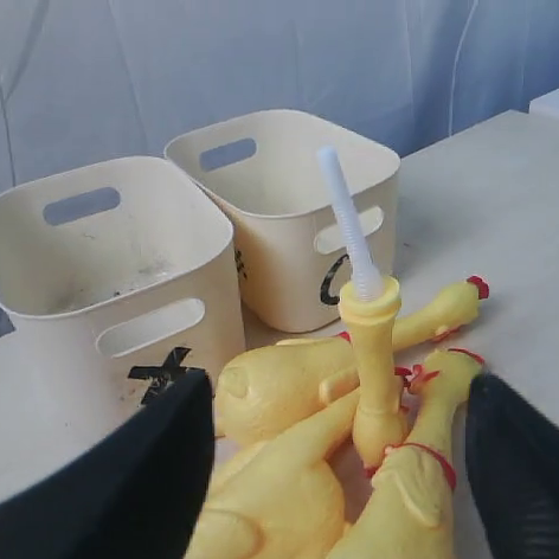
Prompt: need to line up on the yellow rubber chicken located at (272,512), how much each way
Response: 2 inches left; 7 inches down

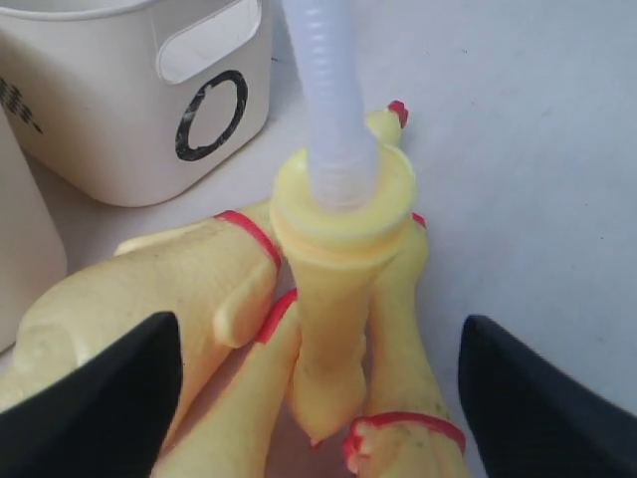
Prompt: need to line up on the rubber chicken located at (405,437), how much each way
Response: 1 inch right; 3 inches down

